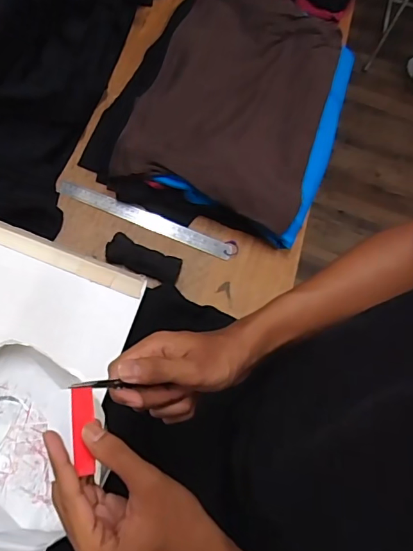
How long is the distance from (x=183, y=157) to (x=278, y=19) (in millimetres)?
413

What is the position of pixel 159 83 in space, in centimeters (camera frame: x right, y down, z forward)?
(-8.7, -35.8, 78.1)

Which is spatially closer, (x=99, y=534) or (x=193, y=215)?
(x=99, y=534)

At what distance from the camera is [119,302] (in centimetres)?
55.6

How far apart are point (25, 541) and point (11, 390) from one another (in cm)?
14.4

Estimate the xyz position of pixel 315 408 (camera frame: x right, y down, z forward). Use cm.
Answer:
(9.0, 11.1, 41.3)

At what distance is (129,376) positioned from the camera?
0.37 metres

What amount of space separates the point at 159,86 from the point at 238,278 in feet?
1.24

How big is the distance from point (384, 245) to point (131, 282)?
0.29 m

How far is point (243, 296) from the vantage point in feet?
2.51

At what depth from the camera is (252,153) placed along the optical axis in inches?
31.09

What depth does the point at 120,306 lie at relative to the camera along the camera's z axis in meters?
0.56

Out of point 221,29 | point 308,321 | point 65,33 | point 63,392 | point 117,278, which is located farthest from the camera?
point 221,29

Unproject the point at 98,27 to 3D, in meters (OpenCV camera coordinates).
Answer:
(-0.202, -0.467, 0.767)

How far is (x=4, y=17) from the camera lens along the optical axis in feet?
1.80

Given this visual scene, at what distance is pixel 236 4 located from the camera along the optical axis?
84.7cm

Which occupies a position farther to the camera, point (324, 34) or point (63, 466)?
point (324, 34)

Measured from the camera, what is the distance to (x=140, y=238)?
0.76m

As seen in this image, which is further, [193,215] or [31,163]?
[193,215]

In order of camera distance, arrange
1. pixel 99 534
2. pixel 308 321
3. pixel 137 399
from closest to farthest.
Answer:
pixel 99 534, pixel 137 399, pixel 308 321

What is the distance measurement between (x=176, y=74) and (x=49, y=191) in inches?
12.81

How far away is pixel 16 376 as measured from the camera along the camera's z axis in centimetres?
49.8

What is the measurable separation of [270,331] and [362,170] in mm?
1597
